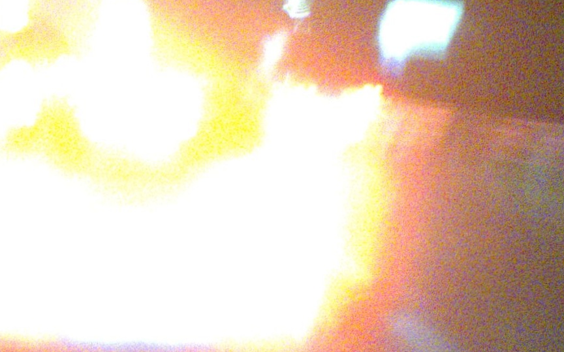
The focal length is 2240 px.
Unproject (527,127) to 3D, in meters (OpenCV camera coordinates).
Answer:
(4.84, -0.96, 44.48)

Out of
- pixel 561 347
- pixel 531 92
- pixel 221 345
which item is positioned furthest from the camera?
pixel 531 92

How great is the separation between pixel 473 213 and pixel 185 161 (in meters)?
45.5

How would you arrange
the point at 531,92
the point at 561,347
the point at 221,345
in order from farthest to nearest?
the point at 531,92 > the point at 561,347 > the point at 221,345

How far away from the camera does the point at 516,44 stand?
5479 centimetres

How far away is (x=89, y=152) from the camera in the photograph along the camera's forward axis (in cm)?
981

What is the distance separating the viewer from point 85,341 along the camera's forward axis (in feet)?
31.7

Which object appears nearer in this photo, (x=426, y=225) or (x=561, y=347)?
(x=561, y=347)

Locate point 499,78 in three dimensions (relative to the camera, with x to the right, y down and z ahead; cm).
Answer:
(528, -237, 5475)

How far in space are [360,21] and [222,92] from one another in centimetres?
4447

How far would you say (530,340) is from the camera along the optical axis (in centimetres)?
1334

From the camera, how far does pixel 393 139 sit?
4138 cm

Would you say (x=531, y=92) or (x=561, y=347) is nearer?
(x=561, y=347)

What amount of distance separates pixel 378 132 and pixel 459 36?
1405 centimetres

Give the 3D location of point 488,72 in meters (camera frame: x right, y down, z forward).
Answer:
(5.02, -2.52, 54.67)

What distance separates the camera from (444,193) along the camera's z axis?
55144 millimetres

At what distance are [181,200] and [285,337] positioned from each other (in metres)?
0.76

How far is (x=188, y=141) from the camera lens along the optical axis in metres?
9.91

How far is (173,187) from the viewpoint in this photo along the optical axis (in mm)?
9762

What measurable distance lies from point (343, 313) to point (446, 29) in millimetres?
45181

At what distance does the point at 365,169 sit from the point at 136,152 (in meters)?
31.6

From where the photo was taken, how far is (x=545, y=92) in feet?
179
